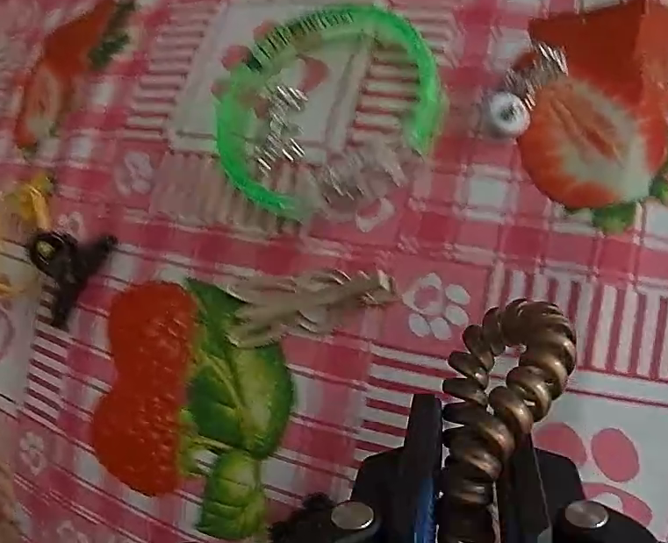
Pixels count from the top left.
Please identify which of point 622,367 and point 490,417 is nearest the camera.
Answer: The closer one is point 490,417.
Please identify which of point 175,274 and point 593,530 is nearest the camera.
Answer: The closer one is point 593,530.
Please identify which of point 377,540 and point 336,292 is nearest the camera.
Answer: The closer one is point 377,540.
Next, the distance between point 622,367 and point 377,540. Report lengths in m.
Answer: About 0.098 metres apart.
